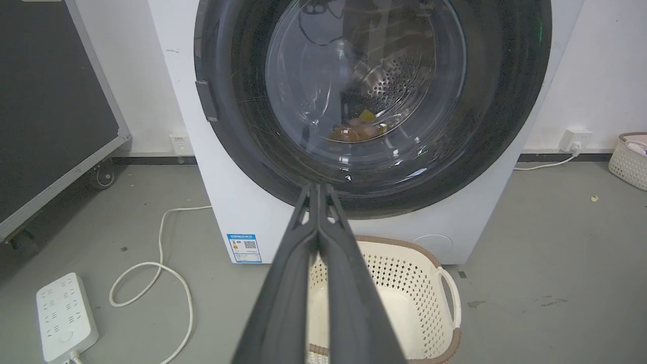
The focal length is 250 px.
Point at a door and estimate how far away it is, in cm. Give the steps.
Position in the image: (242, 126)
Edges: (215, 109), (529, 109)
Size in pixels = 529 - 215 = 314 px
True size ≈ 47.1 cm
Depth = focal length · true size / size in pixels = 250 · 47.1 / 314 = 37.5 cm
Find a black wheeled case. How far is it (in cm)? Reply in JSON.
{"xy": [51, 100], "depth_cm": 72.7}
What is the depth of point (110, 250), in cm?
74.1
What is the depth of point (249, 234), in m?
0.583
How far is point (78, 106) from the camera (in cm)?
82.1
